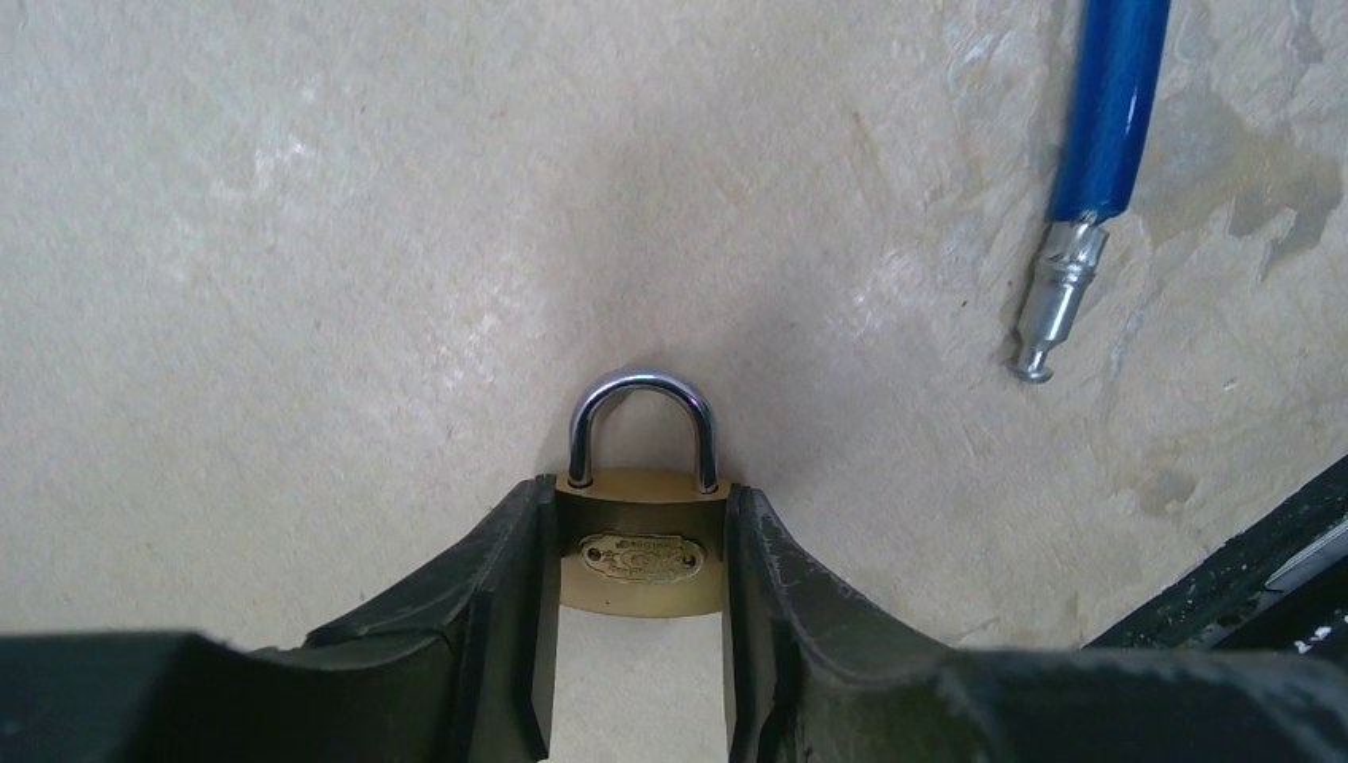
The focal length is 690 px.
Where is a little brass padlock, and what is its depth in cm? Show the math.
Position in the image: (638, 515)
Edge pixels: (643, 371), (643, 615)
Span in pixels = 615 - 371 = 244 px
Actual span ≈ 5.3 cm
Depth = focal length * actual span / span in pixels = 690 * 5.3 / 244 = 15.0 cm
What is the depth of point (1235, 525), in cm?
16.2
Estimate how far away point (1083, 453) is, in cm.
15.4
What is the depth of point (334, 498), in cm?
15.2
